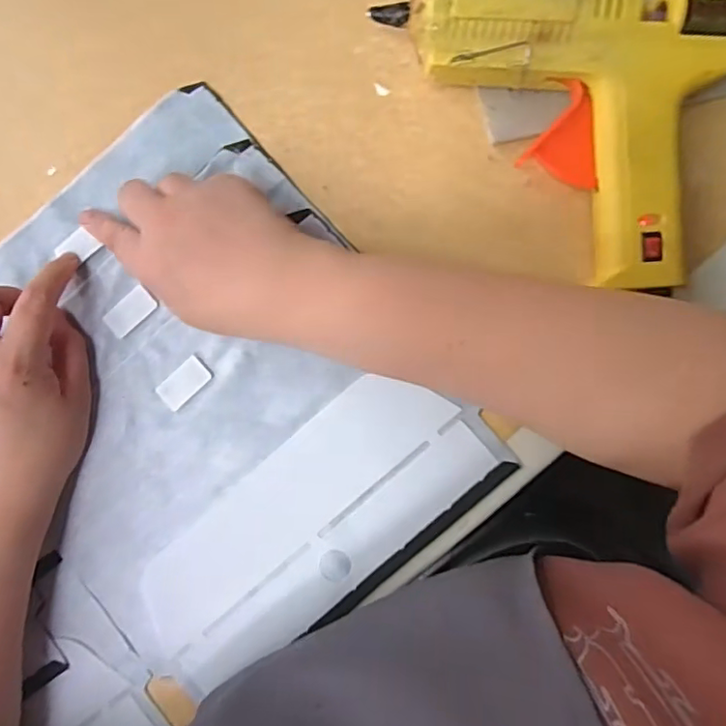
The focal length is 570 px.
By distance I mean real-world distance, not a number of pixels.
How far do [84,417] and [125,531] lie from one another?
2.93 inches

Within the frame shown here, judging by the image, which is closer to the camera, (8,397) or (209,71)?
(8,397)

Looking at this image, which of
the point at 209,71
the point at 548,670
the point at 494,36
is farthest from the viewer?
the point at 209,71

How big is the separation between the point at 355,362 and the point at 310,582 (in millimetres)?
142

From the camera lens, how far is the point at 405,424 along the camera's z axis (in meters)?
0.339

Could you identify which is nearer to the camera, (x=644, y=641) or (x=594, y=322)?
(x=644, y=641)

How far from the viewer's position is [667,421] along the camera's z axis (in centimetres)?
26.1

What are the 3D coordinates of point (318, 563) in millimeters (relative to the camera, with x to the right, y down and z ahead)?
(-30, 117, 335)

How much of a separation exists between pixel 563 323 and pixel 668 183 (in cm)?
10.5

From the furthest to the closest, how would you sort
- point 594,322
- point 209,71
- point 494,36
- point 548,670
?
point 209,71 > point 494,36 > point 594,322 > point 548,670

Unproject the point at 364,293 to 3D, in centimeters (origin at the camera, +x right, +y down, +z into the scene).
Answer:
(-0.2, -3.4, 28.0)

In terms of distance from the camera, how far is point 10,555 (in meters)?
0.288

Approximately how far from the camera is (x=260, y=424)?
0.333 m

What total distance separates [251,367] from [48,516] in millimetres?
147

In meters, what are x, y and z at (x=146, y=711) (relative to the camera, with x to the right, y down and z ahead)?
(-0.133, 0.210, 0.330)

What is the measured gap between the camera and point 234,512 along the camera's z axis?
1.090ft

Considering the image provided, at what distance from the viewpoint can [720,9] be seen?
308 millimetres

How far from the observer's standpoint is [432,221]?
0.348m

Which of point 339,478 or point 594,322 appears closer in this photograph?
point 594,322

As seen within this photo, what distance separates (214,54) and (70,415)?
0.788ft

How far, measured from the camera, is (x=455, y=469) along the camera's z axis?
0.340m

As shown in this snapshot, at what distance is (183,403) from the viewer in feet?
1.085

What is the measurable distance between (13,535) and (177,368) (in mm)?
128
